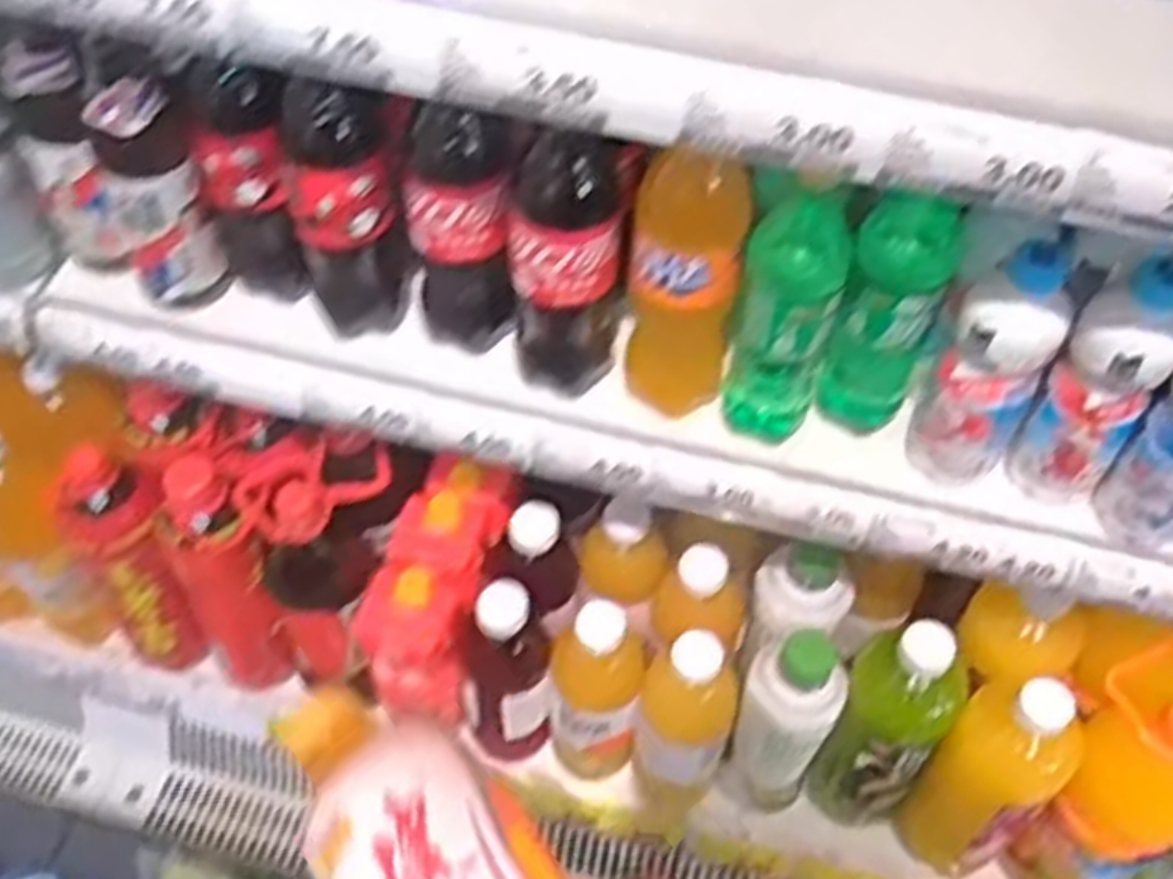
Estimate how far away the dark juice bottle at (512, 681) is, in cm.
99.7
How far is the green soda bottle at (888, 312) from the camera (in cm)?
75.9
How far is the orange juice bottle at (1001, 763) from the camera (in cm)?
94.3
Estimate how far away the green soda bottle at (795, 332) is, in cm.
75.8
